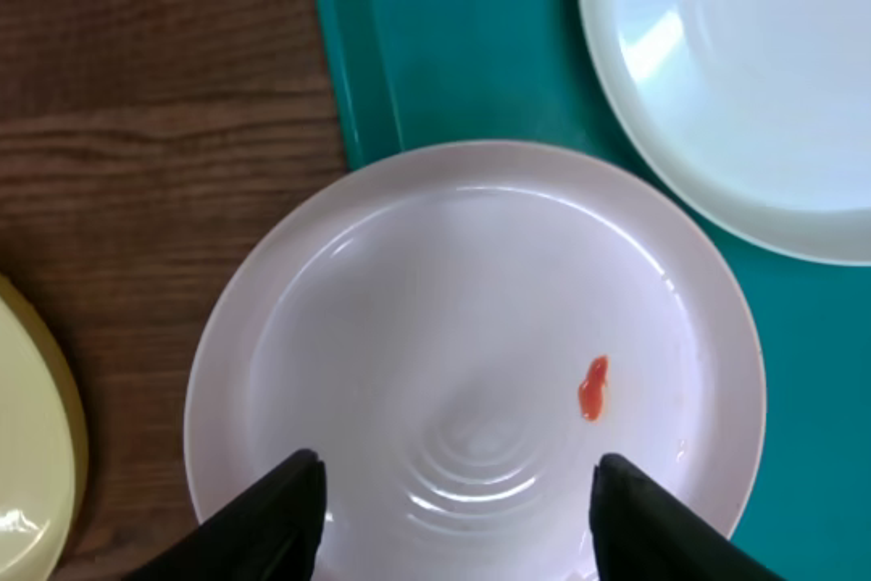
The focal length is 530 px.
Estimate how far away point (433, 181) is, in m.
0.161
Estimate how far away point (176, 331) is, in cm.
19.8
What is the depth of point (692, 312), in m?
0.179
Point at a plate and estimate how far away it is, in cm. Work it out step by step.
Position in the image: (491, 263)
Endpoints: (194, 361), (760, 361)
Size in the image = 760 − 194 = 566 px
Actual size ≈ 18.7 cm
Distance = focal length × actual size ÷ size in the image = 530 × 18.7 ÷ 566 = 17.5 cm
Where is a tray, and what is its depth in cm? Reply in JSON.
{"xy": [468, 70], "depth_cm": 17.6}
